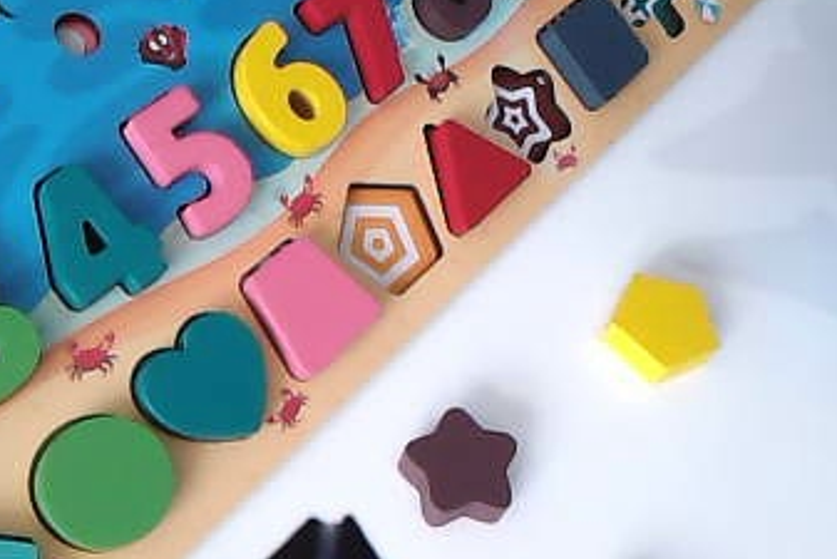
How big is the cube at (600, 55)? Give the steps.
Real span ≈ 3.4 cm
Edge pixels: (564, 7), (622, 85)
Span in the image = sqrt((622 - 564)^2 + (85 - 7)^2) = 97 px
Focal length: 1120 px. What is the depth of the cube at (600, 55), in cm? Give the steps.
Depth = focal length * real span / span in the image = 1120 * 3.4 / 97 = 39.3 cm
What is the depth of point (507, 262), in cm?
37.3
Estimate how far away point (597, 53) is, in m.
0.40
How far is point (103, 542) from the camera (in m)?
0.29
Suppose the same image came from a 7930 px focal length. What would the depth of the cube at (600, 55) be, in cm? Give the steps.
Depth = focal length * real span / span in the image = 7930 * 3.4 / 97 = 278.0 cm
